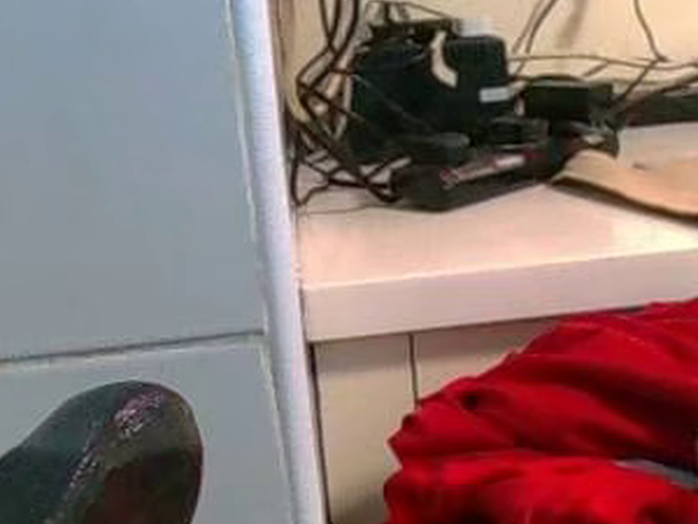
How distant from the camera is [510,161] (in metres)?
0.774

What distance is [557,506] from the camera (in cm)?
30.4

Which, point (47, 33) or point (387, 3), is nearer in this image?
point (47, 33)

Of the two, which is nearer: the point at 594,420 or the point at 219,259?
the point at 219,259

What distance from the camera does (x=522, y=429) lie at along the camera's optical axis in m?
0.371

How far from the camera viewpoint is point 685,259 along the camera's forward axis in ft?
1.873

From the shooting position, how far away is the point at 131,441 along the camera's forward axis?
80 mm

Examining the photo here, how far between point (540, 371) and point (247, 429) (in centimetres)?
13.8

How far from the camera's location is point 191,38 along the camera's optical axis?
0.285 metres

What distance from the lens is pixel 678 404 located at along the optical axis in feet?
1.174

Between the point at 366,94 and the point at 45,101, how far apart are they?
0.606 m

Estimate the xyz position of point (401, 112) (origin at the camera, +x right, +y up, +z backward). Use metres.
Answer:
(0.048, 0.132, -0.861)

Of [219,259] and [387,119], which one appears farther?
[387,119]

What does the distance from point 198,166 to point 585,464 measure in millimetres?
178

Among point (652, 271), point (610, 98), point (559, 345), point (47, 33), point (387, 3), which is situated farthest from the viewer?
point (387, 3)

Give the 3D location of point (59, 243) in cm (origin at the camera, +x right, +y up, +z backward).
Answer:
(-9.1, 0.5, -29.4)

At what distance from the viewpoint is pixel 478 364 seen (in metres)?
0.576

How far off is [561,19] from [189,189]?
800 mm

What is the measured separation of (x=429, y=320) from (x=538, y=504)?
0.254 meters

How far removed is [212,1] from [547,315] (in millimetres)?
348

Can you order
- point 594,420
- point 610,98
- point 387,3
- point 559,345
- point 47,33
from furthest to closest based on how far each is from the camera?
1. point 387,3
2. point 610,98
3. point 559,345
4. point 594,420
5. point 47,33

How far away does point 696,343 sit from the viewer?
1.390 ft

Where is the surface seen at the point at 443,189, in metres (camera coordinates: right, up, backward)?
(0.072, 0.052, -0.715)
